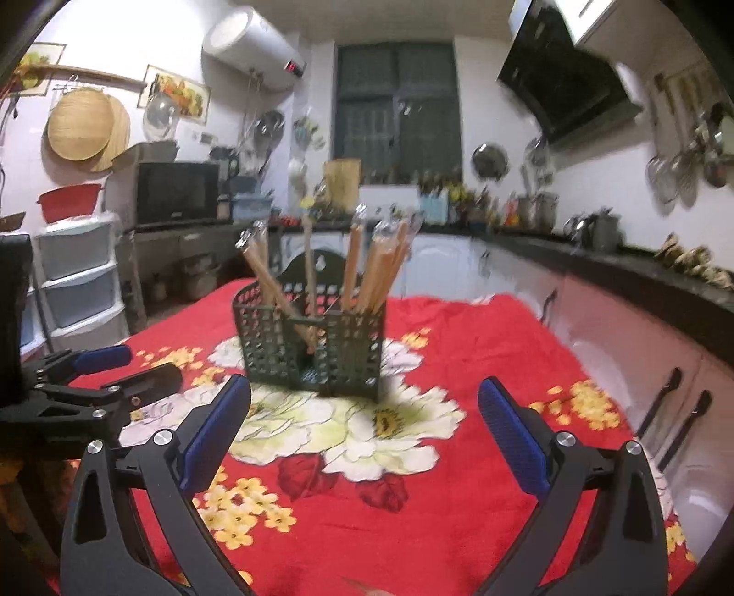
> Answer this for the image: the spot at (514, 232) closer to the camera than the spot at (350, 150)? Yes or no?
Yes
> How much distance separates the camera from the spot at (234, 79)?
1.41 metres
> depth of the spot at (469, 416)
0.26 metres
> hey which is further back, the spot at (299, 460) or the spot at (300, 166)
The spot at (300, 166)
